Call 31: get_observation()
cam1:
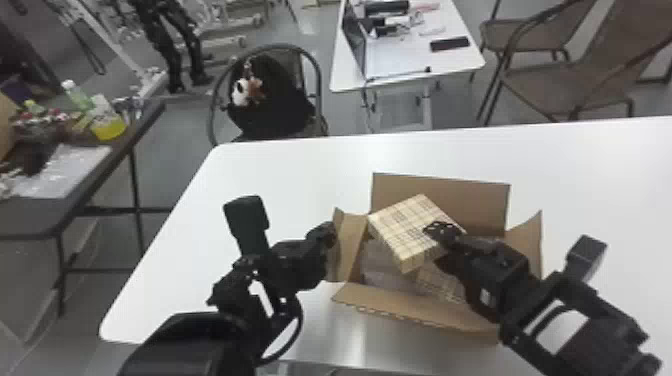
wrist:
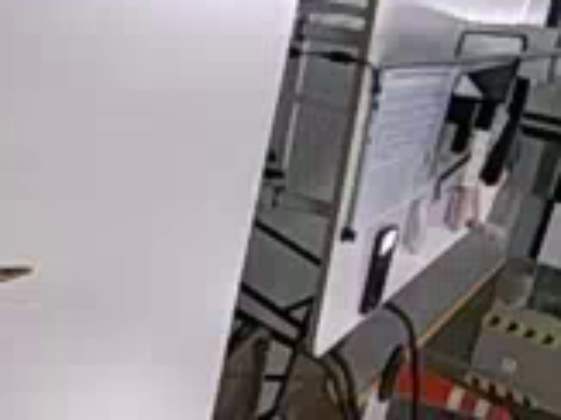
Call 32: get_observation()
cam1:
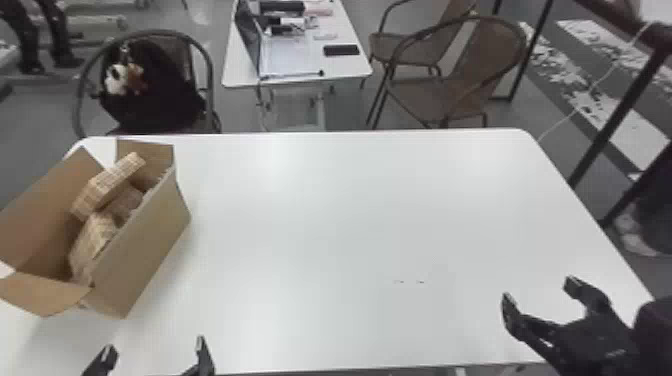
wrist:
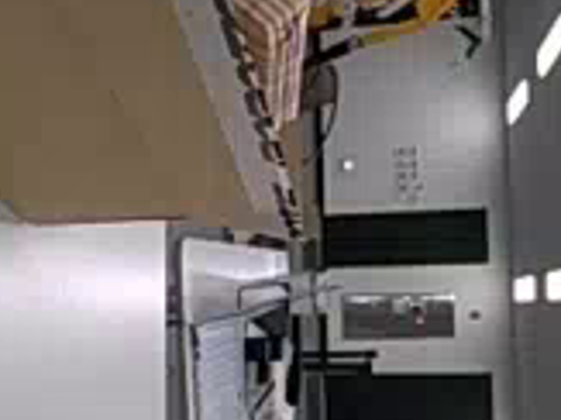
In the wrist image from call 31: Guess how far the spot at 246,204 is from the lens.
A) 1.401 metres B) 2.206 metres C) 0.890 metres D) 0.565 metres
D
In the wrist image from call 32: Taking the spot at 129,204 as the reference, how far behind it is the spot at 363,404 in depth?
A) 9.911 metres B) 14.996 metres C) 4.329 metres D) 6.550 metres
A
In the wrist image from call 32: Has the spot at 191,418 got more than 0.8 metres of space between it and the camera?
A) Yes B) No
A
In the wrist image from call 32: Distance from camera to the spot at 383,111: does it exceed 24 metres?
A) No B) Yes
A
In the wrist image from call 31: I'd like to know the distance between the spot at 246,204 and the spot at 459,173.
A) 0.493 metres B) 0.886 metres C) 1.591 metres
B
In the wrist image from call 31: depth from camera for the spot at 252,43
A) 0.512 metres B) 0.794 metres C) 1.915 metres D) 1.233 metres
A
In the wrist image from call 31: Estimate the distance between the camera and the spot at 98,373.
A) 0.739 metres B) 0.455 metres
B
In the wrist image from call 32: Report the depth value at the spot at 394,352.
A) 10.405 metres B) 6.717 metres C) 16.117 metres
A
